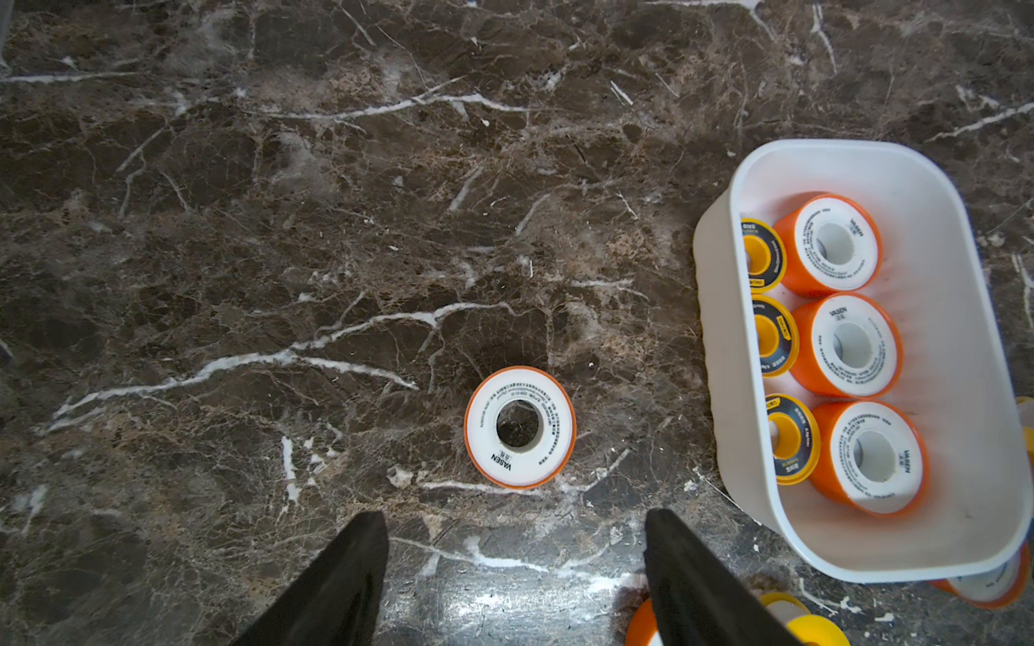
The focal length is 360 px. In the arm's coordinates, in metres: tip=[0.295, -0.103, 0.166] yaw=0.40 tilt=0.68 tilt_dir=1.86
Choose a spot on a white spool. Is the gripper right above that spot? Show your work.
White spool: pixel (518, 467)
Where the gripper would land: (492, 454)
Gap right in the picture ≈ 0.017 m
Gap up in the picture ≈ -0.007 m
Picture right, in the arm's axes = (cos(yaw), sin(yaw)) = (cos(0.40), sin(0.40)) = (0.921, 0.389)
Picture up, in the arm's axes = (-sin(yaw), cos(yaw)) = (-0.389, 0.921)
Move = gap right * picture right + gap up * picture up = 0.017 * (0.921, 0.389) + (-0.007) * (-0.389, 0.921) = (0.018, 0.000) m
New position = tip + move = (0.295, -0.103) + (0.018, 0.000) = (0.313, -0.103) m
Distance to move = sqrt(0.018^2 + 0.000^2) = 0.018 m
Lined up (within 0.02 m)? 0.018 < 0.02, so yes
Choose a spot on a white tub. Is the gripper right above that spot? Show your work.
White tub: pixel (888, 555)
Where the gripper would land: (492, 454)
Gap right in the picture ≈ 0.226 m
Gap up in the picture ≈ -0.050 m
Picture right, in the arm's axes = (cos(yaw), sin(yaw)) = (cos(0.40), sin(0.40)) = (0.921, 0.389)
Picture up, in the arm's axes = (-sin(yaw), cos(yaw)) = (-0.389, 0.921)
Move = gap right * picture right + gap up * picture up = 0.226 * (0.921, 0.389) + (-0.050) * (-0.389, 0.921) = (0.228, 0.042) m
New position = tip + move = (0.295, -0.103) + (0.228, 0.042) = (0.523, -0.061) m
Distance to move = sqrt(0.228^2 + 0.042^2) = 0.232 m
Lined up (within 0.02 m)? 0.232 >= 0.02, so no
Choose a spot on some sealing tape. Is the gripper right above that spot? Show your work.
Sealing tape: pixel (831, 236)
Where the gripper would land: (492, 454)
Gap right in the picture ≈ 0.252 m
Gap up in the picture ≈ 0.144 m
Picture right, in the arm's axes = (cos(yaw), sin(yaw)) = (cos(0.40), sin(0.40)) = (0.921, 0.389)
Picture up, in the arm's axes = (-sin(yaw), cos(yaw)) = (-0.389, 0.921)
Move = gap right * picture right + gap up * picture up = 0.252 * (0.921, 0.389) + 0.144 * (-0.389, 0.921) = (0.176, 0.231) m
New position = tip + move = (0.295, -0.103) + (0.176, 0.231) = (0.471, 0.128) m
Distance to move = sqrt(0.176^2 + 0.231^2) = 0.290 m
Lined up (within 0.02 m)? 0.290 >= 0.02, so no
